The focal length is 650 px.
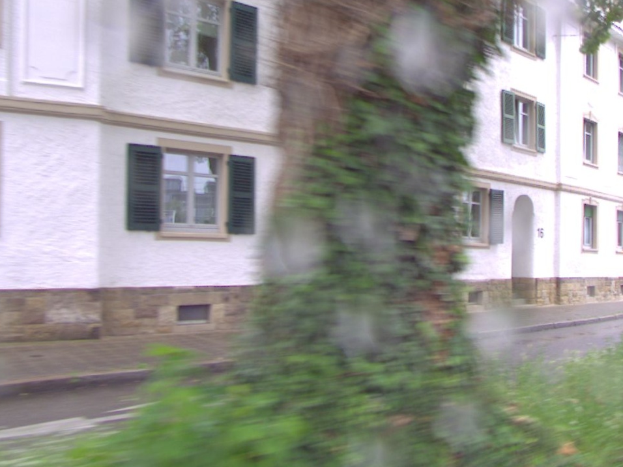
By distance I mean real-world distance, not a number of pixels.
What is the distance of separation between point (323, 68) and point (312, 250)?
81 cm

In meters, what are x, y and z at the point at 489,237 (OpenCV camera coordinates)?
(5.09, 0.11, 18.19)

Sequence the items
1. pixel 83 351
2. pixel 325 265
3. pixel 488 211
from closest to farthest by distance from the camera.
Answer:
pixel 325 265, pixel 83 351, pixel 488 211

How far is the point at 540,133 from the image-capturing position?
65.8ft

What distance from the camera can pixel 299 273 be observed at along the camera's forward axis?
9.37 feet

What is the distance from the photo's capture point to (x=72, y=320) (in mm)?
11110

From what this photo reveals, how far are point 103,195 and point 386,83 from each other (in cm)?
960

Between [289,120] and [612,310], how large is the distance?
18.0 meters

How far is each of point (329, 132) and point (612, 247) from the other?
23.4m

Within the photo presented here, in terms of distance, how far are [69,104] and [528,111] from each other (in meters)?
14.1

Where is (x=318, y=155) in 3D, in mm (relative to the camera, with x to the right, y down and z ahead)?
(39, -345, 2986)

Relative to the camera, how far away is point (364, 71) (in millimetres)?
2863

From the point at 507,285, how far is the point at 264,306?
16.8m

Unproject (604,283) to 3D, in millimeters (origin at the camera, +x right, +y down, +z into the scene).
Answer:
(10574, 1721, 22636)

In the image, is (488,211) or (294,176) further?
(488,211)

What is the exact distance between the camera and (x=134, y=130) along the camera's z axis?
39.5 ft

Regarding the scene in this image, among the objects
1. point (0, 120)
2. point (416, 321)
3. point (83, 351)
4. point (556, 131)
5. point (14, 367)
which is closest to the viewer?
point (14, 367)

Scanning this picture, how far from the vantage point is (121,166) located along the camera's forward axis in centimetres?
1189

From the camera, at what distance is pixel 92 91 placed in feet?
37.3

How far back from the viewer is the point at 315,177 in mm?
2974

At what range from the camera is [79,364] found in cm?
886

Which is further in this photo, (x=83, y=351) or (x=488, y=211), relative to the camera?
(x=488, y=211)

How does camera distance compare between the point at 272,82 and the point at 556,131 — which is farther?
the point at 556,131
